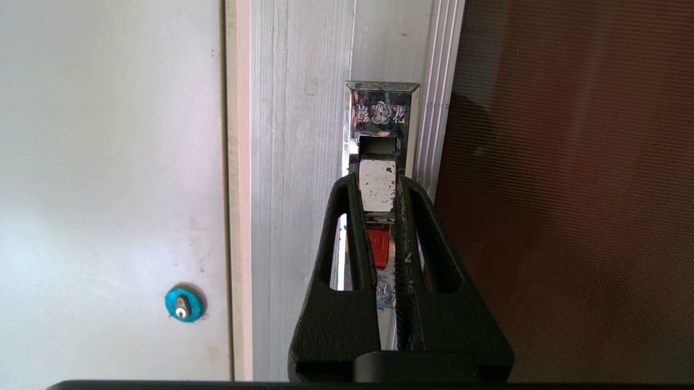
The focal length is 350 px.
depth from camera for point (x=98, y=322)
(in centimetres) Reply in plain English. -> It's 45.6 centimeters away.
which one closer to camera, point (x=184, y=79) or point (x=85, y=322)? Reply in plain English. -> Point (x=184, y=79) is the nearer one.
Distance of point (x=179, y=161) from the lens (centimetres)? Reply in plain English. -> Somewhere near 38.0 centimeters.
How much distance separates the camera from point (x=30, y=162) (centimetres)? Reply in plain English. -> The camera is 39.9 centimeters from point (x=30, y=162).
